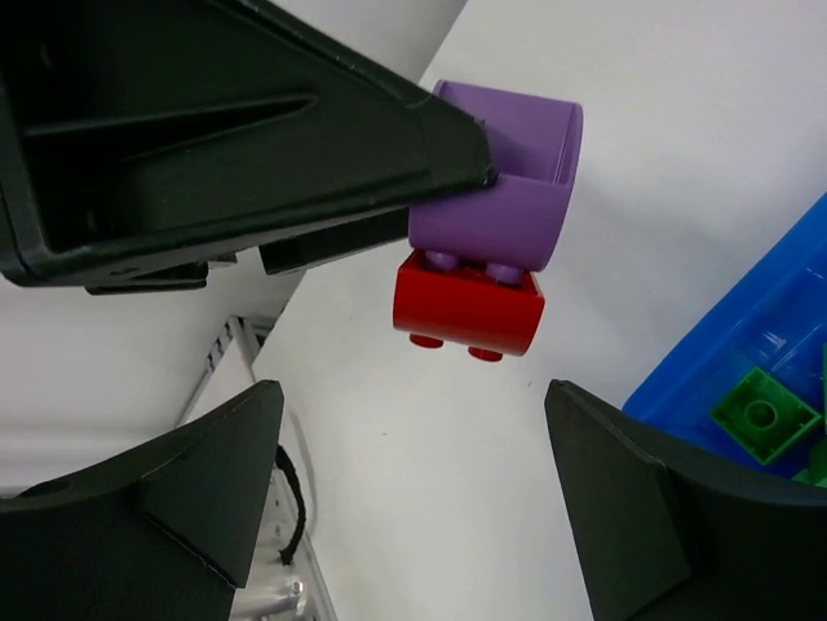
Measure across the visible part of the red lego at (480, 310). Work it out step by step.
Physical size ≈ 3.2 cm
Opposite edges: (395, 293), (538, 323)
Size in pixels = √((538 − 395)² + (323 − 293)²) = 146 px
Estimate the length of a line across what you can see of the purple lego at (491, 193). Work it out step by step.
Physical size ≈ 3.6 cm
Opposite edges: (478, 260), (513, 93)
Size in pixels = √((513 − 478)² + (260 − 93)²) = 171 px
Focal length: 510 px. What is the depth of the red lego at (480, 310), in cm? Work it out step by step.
Distance from the camera = focal length × physical size ÷ size in pixels = 510 × 3.2 ÷ 146 = 11.2 cm
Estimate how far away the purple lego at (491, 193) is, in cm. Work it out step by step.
Distance from the camera = focal length × physical size ÷ size in pixels = 510 × 3.6 ÷ 171 = 10.7 cm
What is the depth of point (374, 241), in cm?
16.8
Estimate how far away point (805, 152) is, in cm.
25.2
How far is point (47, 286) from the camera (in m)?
0.09
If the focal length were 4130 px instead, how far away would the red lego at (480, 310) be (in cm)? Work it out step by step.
Distance from the camera = focal length × physical size ÷ size in pixels = 4130 × 3.2 ÷ 146 = 90.5 cm
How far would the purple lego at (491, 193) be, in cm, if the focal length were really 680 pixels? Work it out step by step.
Distance from the camera = focal length × physical size ÷ size in pixels = 680 × 3.6 ÷ 171 = 14.3 cm
